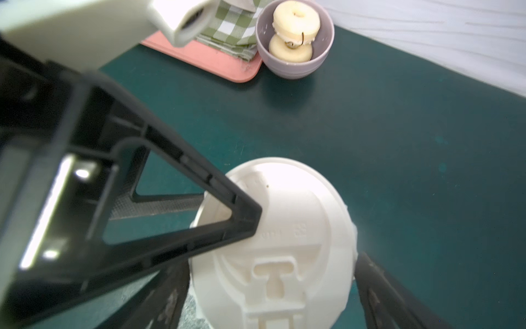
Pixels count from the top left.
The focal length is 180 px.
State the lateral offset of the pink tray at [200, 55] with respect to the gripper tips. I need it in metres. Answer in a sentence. Centering the tool tip on the pink tray at [200, 55] calls for a sideways translation of 0.122 metres left.
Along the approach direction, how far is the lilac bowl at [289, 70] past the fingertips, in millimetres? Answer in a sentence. In the pointing direction, the distance still to close between the jaws and the lilac bowl at [289, 70] is 250 millimetres.
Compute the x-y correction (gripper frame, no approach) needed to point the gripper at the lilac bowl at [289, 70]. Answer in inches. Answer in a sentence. In the gripper frame, pointing the fingers straight at the lilac bowl at [289, 70] calls for a shift of 1.4 inches right and 3.1 inches up.
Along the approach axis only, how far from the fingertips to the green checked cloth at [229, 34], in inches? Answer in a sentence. Looking down the gripper's axis, the fingertips are behind the green checked cloth at [229, 34] by 13.6 inches.
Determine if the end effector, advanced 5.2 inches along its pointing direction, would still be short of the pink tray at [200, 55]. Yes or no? yes
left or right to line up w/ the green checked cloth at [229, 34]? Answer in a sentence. To line up with the green checked cloth at [229, 34], the gripper must shift left.
